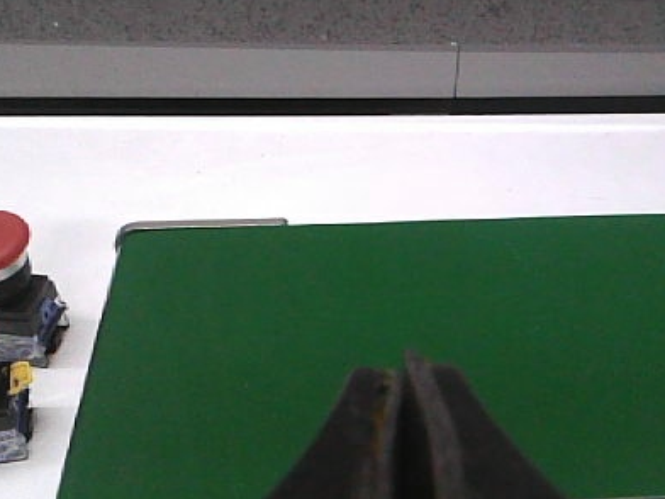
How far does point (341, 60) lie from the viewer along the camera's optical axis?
55.1 centimetres

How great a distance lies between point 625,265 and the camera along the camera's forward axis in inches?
14.62

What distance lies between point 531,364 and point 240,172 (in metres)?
0.263

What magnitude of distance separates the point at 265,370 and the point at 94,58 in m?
0.307

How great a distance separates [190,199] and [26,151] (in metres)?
0.120

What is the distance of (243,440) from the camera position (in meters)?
0.315

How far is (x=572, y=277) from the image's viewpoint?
0.367 meters

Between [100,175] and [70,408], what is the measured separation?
0.176 meters

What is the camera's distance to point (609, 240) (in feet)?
1.260

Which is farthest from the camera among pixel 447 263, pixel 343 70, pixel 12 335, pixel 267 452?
pixel 343 70

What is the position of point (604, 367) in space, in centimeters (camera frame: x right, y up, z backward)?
(11.0, -4.8, -33.2)

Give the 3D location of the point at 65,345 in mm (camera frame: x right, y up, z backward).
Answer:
(-135, -48, -438)

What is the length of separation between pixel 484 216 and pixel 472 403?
40.6 centimetres

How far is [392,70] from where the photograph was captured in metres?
0.556

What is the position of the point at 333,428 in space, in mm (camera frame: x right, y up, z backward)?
(0, -20, -96)

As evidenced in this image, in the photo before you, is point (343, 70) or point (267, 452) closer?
point (267, 452)

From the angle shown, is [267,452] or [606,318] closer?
[267,452]

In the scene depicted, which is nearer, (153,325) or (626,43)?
(153,325)

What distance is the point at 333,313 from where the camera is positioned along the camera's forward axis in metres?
0.359

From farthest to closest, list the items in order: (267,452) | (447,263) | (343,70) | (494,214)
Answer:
(343,70)
(494,214)
(447,263)
(267,452)

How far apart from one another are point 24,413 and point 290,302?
0.429ft

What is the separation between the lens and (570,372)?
0.330m

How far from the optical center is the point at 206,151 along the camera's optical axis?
1.805 ft
